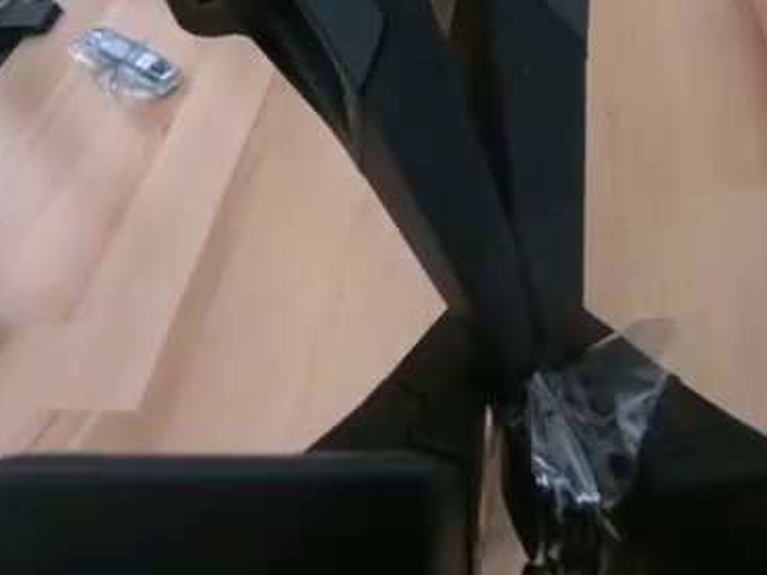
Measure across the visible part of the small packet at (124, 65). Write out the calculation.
Physical size ≈ 3.1 cm
Edge pixels: (103, 87), (144, 46)
Size in the image = √((144 - 103)² + (87 - 46)²) = 58 px
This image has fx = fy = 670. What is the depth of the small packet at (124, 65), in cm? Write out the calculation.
Distance = focal length · physical size / size in the image = 670 · 3.1 / 58 = 35.8 cm
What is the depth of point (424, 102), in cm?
7.5
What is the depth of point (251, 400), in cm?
21.3
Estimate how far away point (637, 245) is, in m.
0.214
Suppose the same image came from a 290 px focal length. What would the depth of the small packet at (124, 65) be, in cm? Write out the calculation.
Distance = focal length · physical size / size in the image = 290 · 3.1 / 58 = 15.5 cm
